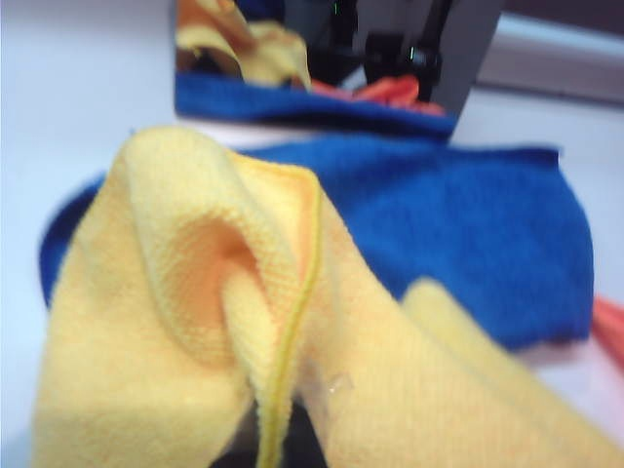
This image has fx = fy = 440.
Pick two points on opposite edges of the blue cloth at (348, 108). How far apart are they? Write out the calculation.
Physical span ≈ 19.4 cm
Edges: (175, 92), (455, 119)
Apparent span = √((455 − 175)² + (119 − 92)²) = 281 px
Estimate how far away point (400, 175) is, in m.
0.273
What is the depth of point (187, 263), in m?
0.119
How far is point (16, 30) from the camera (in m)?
0.290
